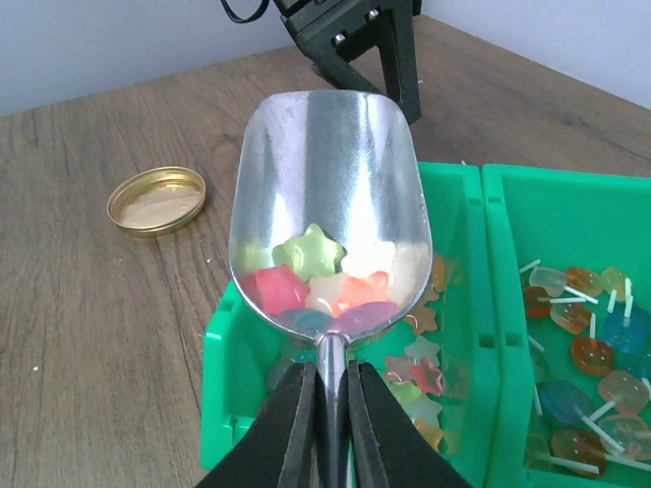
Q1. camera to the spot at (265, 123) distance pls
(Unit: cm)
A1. Approx. 12.8 centimetres.

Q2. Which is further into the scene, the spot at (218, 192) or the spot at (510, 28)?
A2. The spot at (510, 28).

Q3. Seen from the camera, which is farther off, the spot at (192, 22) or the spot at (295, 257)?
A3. The spot at (192, 22).

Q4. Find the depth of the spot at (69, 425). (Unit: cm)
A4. Approx. 22.5 centimetres.

